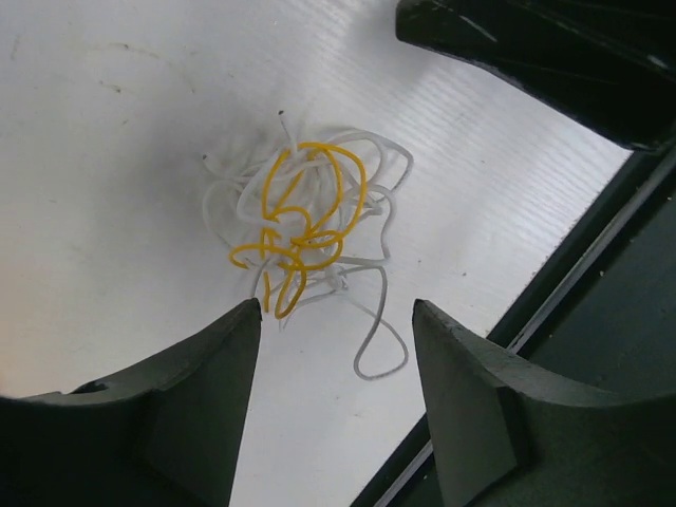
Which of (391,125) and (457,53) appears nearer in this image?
(457,53)

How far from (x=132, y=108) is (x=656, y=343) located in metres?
0.339

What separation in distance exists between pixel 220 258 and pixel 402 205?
94mm

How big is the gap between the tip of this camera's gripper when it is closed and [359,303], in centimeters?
8.1

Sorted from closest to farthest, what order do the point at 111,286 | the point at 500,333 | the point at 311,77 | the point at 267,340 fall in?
the point at 311,77 → the point at 111,286 → the point at 267,340 → the point at 500,333

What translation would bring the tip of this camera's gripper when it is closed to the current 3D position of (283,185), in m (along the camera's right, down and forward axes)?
(-0.025, -0.052, 0.043)

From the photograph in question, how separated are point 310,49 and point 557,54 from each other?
0.324 feet

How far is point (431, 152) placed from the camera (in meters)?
0.197

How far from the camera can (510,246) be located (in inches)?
9.02

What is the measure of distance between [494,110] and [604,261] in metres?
0.123

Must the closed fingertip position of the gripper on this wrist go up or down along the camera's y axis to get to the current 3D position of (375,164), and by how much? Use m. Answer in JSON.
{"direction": "up", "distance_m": 0.062}

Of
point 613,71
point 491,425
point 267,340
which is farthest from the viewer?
point 267,340

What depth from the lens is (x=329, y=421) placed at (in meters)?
0.267

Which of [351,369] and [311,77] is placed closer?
[311,77]

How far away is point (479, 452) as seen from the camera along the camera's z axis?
7.8cm

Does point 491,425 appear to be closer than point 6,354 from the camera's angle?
Yes

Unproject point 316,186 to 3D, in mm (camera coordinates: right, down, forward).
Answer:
(-12, -35, 195)

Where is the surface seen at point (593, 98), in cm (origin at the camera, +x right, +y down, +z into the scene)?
(6.7, -4.3, 10.9)

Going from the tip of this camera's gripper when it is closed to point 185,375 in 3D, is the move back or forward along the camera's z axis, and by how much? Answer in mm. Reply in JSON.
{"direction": "back", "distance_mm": 70}

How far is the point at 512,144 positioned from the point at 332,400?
180 millimetres

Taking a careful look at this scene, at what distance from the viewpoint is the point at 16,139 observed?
16.6 cm

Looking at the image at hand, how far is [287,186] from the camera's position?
193 millimetres

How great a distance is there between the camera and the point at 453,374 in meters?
0.096

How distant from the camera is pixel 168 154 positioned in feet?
0.584

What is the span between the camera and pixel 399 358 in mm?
253

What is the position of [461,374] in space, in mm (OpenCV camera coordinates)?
(26, 25, 90)

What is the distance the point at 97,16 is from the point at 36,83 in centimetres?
3.6
